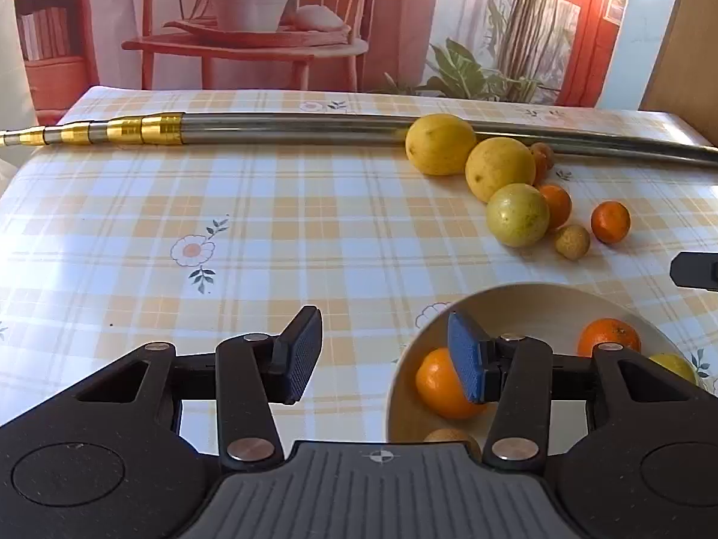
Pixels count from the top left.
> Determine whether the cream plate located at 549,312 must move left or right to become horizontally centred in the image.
left
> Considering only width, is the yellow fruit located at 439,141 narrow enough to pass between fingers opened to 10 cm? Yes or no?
yes
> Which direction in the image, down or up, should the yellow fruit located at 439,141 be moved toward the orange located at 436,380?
down
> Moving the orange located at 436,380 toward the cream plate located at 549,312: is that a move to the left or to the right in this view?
right
